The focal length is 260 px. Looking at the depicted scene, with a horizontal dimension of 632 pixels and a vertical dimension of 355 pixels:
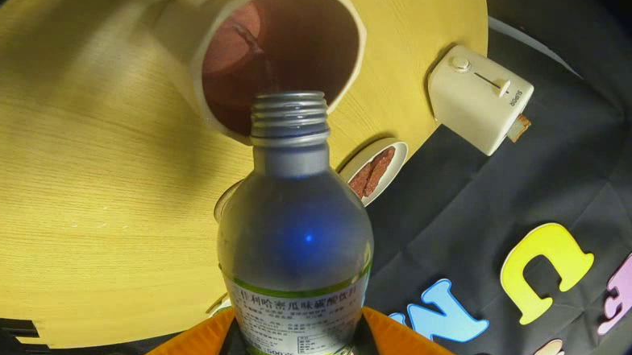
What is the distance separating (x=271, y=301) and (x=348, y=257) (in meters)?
0.03

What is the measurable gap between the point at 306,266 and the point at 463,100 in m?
0.42

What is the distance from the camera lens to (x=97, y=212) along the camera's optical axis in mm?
195

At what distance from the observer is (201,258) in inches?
14.10

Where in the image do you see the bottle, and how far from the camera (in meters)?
(295, 244), 0.077 meters

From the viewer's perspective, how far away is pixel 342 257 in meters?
0.08

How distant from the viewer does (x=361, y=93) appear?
1.164 ft

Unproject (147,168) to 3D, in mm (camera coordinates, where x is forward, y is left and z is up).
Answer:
(213, 158, 14)

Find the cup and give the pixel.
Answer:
(280,55)

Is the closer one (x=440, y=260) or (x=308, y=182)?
(x=308, y=182)

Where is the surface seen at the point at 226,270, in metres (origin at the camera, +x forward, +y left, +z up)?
(0.087, 0.033, -0.039)

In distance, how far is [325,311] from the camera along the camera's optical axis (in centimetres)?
8.4

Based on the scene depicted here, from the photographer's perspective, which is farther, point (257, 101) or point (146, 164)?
point (146, 164)

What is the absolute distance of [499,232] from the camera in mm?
588

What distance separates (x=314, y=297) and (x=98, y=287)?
1.159 feet

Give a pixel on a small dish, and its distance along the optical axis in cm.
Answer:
[377, 167], 51.9 cm

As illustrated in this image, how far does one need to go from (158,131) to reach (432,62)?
0.44 m

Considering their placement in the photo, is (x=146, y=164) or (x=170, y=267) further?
(x=170, y=267)

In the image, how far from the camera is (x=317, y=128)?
8.5 centimetres

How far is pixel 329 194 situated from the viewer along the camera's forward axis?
0.284 ft
